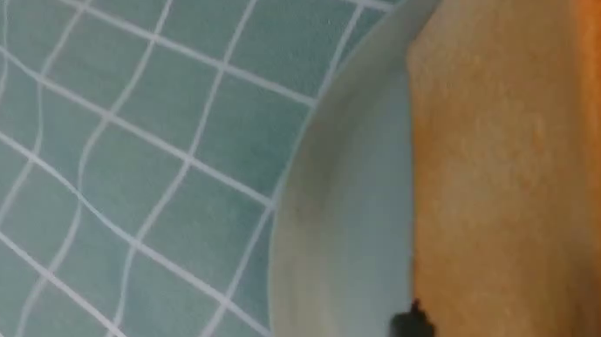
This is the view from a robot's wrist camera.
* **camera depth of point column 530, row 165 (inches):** 5.5
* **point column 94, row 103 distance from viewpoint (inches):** 13.9
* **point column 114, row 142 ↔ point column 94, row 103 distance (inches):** 1.0
